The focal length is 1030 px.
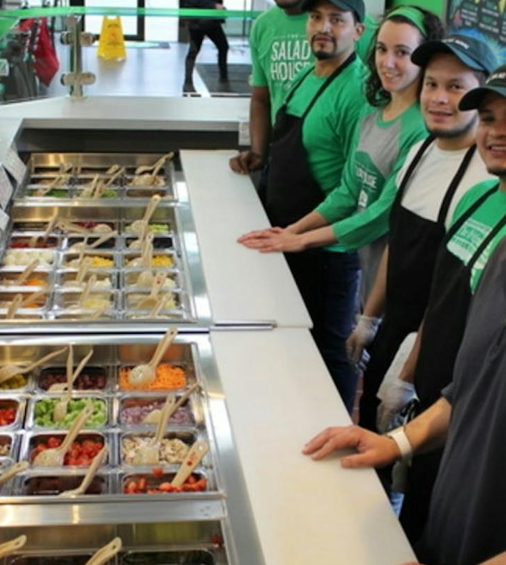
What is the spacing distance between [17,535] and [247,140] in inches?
115

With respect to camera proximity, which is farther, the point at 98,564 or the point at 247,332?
the point at 247,332

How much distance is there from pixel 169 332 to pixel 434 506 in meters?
1.06

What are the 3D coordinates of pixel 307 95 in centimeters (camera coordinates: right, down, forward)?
(21, -72, 397)

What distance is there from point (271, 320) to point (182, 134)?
6.67 feet

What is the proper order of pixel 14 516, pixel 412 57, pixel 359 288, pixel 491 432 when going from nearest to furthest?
1. pixel 491 432
2. pixel 14 516
3. pixel 412 57
4. pixel 359 288

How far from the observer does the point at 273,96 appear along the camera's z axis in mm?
4418

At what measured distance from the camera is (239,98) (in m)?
5.42

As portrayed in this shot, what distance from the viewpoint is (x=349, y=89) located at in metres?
3.82

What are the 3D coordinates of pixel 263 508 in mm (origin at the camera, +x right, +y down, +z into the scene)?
(21, 443, 2004)

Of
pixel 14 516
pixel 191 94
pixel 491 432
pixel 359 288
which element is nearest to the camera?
pixel 491 432

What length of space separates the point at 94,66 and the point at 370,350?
9.53 meters

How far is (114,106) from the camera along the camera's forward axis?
4.84 m

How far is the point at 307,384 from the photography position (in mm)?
2557

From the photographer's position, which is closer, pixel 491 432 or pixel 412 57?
pixel 491 432

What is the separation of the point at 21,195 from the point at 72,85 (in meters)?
1.04

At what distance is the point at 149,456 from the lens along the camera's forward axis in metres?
2.42

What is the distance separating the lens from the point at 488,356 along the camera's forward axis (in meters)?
1.85

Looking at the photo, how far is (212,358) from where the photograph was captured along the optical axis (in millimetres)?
2747

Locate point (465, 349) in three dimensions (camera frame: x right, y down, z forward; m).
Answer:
(0.41, 0.13, 1.98)

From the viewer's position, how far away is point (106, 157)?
15.1ft

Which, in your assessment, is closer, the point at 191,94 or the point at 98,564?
the point at 98,564

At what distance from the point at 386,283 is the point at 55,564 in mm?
1578
